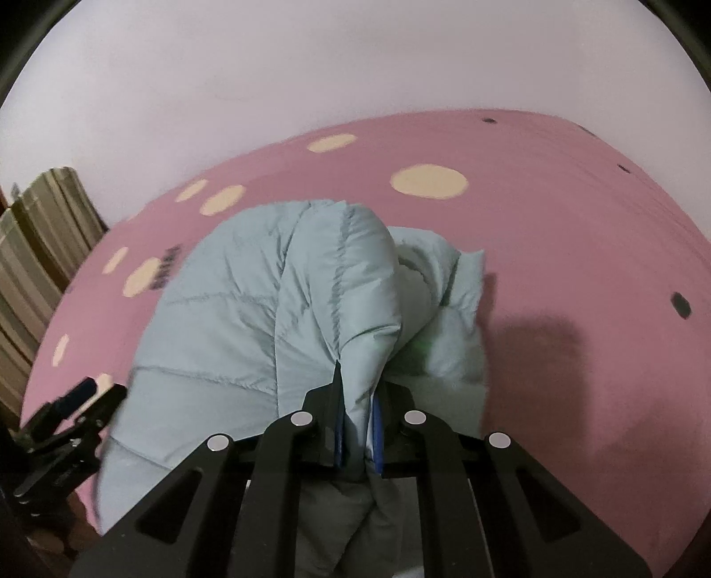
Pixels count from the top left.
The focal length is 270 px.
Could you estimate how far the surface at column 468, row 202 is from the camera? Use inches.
12.0in, roughly.

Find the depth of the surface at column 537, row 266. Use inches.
Maybe 8.7in.

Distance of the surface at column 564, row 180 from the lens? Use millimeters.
Close to 306mm.

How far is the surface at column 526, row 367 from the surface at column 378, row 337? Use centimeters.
My estimate is 14.3cm.

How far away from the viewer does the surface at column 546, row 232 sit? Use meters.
It's about 0.248m away.

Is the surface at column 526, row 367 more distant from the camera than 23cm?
No

